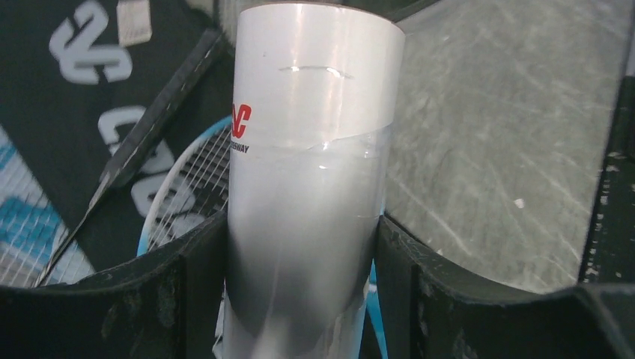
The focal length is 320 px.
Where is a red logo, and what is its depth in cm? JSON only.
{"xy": [239, 127], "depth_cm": 10.9}
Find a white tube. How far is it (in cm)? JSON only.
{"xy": [318, 50], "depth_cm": 9.5}
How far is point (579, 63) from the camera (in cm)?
39.8
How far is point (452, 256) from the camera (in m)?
0.319
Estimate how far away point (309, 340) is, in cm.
11.8
